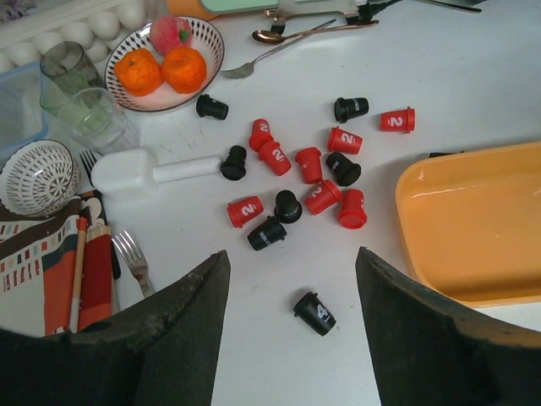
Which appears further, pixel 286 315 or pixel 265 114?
pixel 265 114

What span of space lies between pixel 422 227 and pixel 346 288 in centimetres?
12.0

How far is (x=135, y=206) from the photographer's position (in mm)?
484

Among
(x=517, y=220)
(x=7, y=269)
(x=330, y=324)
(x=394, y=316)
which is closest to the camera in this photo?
(x=394, y=316)

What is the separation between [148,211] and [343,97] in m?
0.335

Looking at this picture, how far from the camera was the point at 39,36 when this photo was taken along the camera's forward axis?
1.753ft

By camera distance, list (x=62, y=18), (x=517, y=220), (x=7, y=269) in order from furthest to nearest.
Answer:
(x=62, y=18) → (x=7, y=269) → (x=517, y=220)

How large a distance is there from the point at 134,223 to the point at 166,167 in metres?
0.093

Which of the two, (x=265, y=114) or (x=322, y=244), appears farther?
(x=265, y=114)

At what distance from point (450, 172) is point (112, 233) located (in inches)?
18.03

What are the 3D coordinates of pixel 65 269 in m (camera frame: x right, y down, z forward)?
(-0.265, 0.084, 0.423)

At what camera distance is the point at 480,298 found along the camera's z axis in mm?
339

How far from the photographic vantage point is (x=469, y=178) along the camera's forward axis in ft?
1.332

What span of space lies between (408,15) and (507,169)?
0.314 m

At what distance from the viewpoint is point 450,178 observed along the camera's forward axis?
0.406m

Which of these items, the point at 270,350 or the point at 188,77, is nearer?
the point at 270,350

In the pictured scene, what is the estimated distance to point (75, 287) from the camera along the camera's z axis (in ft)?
1.354

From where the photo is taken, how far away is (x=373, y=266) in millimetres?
116

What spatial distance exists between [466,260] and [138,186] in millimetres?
429

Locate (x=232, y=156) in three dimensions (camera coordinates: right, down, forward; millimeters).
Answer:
(-53, -65, 459)

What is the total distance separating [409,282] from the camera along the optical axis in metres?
0.100

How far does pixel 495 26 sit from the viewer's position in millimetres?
511

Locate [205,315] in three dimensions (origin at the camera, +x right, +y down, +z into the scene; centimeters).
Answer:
(-2.1, 3.6, 10.6)
